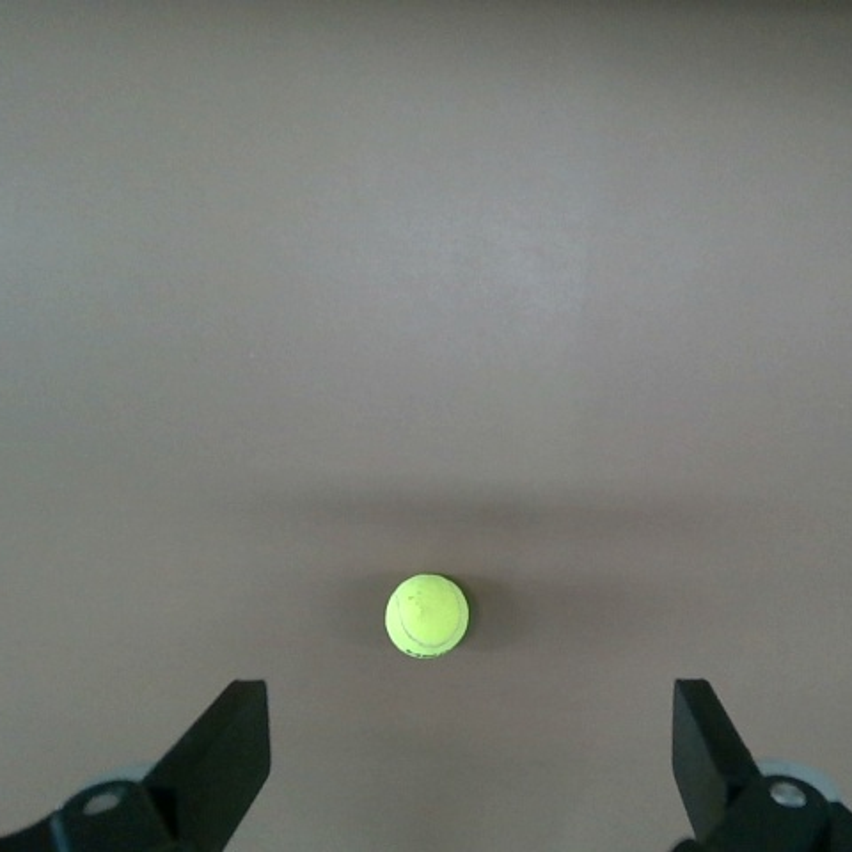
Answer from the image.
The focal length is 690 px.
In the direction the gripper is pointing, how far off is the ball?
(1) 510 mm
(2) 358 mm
(2)
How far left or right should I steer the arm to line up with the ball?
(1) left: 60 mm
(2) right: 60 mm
(1)
